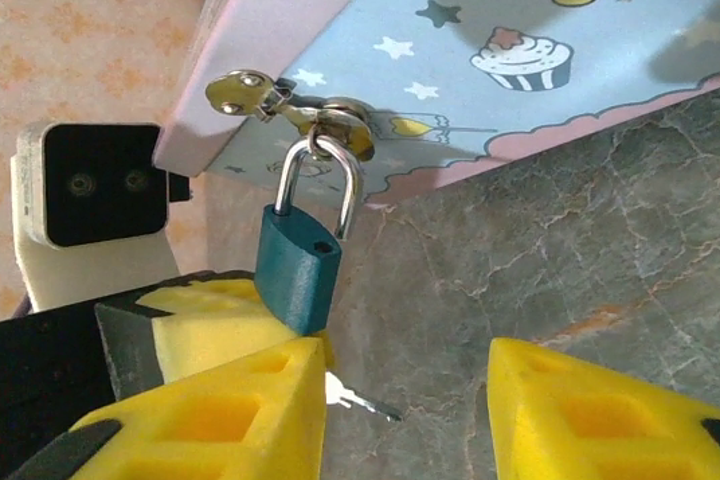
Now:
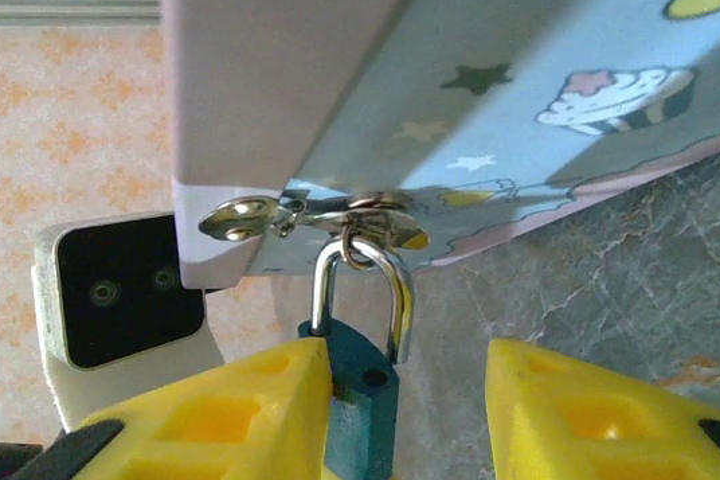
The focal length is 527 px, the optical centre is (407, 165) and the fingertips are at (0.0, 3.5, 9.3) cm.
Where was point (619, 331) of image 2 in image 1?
[550, 286]
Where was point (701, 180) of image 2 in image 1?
[631, 174]
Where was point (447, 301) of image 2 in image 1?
[401, 261]
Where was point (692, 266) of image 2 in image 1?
[614, 237]
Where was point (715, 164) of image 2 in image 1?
[642, 163]
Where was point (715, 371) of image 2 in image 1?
[617, 316]
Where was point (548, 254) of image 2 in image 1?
[501, 223]
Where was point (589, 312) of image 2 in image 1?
[528, 271]
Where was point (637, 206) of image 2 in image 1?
[581, 189]
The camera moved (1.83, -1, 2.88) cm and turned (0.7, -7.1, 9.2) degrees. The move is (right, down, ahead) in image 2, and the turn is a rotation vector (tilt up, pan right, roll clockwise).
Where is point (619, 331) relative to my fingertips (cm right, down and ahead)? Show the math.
Match in image 1: (550, 286)
Lens distortion: small
With the camera's turn undone = (550, 286) rotated by (-0.7, 7.1, -9.2) degrees = (642, 267)
Shift in y = 267 - 331 = -64 px
Pixels from centre = 267 - 165 = 102 px
Depth = (focal length · move down - pixels from centre · move ahead) / shift = (527 · (-1) - 102 · 2.88) / (-64) = (-527 - 293.76) / (-64) = -820.76 / (-64) = 12.8 cm
Right of the camera = (x - centre x) · depth / focal length = (619 - 407) · 12.8 / 527 = 5.1 cm
Down from the camera = (y - centre y) · depth / focal length = (331 - 165) · 12.8 / 527 = 4.0 cm
Offset = (right, down, depth) - fingertips = (5.1, 4.0, 12.8) - (0.0, 3.5, 9.3) = (5.1, 0.5, 3.5) cm
Would closing now pinch that exact spot? no
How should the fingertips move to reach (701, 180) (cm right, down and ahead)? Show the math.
Match in image 1: (631, 174)
Lens distortion: small
With the camera's turn undone = (631, 174) rotated by (-0.7, 7.1, -9.2) degrees = (711, 138)
Shift in y = 138 - 180 = -42 px
Pixels from centre = 138 - 165 = -27 px
Depth = (focal length · move down - pixels from centre · move ahead) / shift = (527 · (-1) - (-27) · 2.88) / (-42) = (-527 - (-77.76)) / (-42) = -449.24 / (-42) = 10.7 cm
Right of the camera = (x - centre x) · depth / focal length = (701 - 407) · 10.7 / 527 = 6.0 cm
Down from the camera = (y - centre y) · depth / focal length = (180 - 165) · 10.7 / 527 = 0.3 cm
Offset = (right, down, depth) - fingertips = (6.0, 0.3, 10.7) - (0.0, 3.5, 9.3) = (6.0, -3.2, 1.4) cm
Would closing now pinch that exact spot? no
